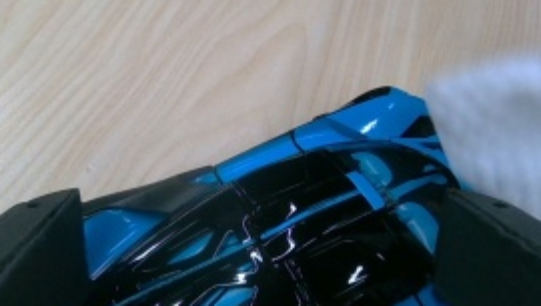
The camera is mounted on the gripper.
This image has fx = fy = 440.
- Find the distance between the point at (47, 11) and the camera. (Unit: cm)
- 19.6 cm
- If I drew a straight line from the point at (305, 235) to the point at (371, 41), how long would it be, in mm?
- 127 mm
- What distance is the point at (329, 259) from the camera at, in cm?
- 9.5 cm
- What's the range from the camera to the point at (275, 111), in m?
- 0.168 m
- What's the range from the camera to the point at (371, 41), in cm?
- 19.8 cm
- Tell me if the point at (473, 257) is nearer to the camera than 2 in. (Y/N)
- N
